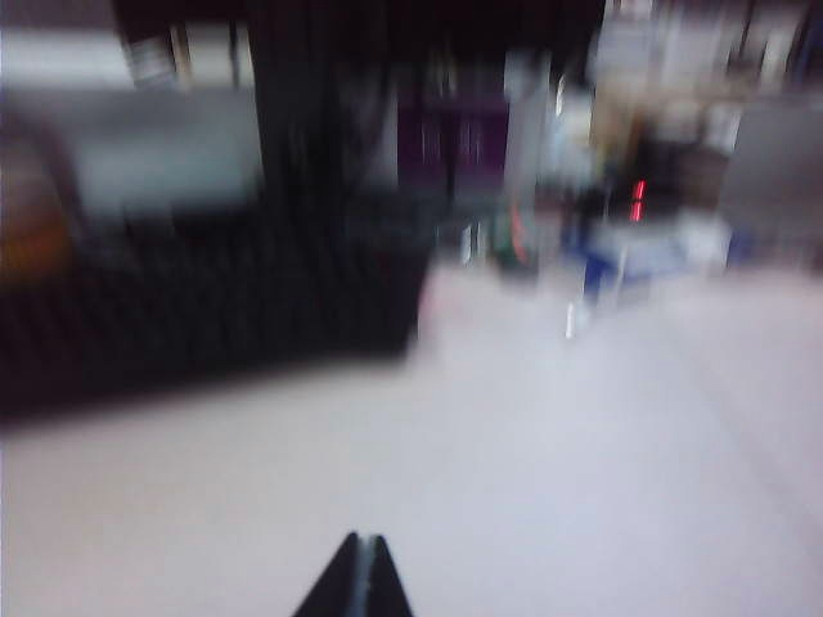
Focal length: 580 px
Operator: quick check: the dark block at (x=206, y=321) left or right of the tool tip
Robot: left
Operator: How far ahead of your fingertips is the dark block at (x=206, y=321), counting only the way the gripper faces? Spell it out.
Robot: thirty-one centimetres
